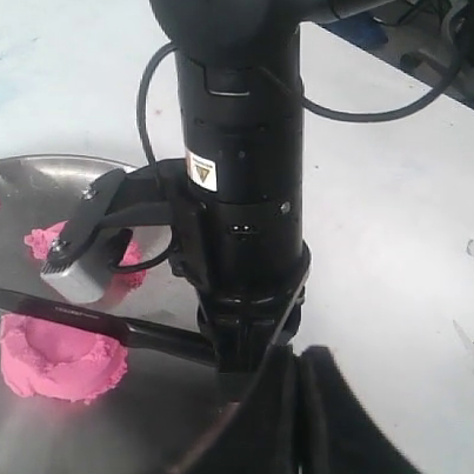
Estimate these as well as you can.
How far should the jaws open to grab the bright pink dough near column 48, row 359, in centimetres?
~4.1 cm.

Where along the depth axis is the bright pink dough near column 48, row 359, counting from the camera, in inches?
~13.4 in.

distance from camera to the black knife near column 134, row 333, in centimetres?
~33.9 cm.

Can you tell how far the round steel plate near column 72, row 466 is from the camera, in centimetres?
~32.4 cm.

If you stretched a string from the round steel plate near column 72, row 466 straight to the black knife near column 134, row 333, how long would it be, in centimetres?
~7.8 cm.

